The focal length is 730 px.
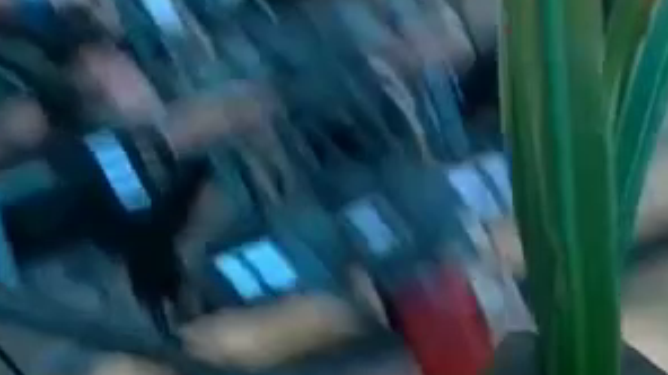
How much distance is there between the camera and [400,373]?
2.026 feet

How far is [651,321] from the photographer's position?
0.555 metres

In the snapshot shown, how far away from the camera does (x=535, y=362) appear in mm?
88

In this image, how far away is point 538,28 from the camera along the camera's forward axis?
76mm

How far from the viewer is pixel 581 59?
76 millimetres
